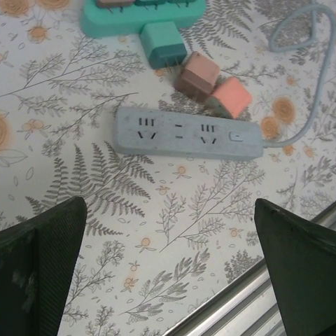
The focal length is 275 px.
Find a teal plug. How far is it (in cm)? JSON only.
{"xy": [162, 43], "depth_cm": 31.1}
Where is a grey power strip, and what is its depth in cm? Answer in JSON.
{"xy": [187, 133], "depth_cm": 29.5}
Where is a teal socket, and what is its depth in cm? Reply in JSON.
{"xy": [141, 15], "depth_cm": 30.4}
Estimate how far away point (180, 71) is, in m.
0.338
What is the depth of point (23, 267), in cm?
8.7
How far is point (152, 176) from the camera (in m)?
0.301
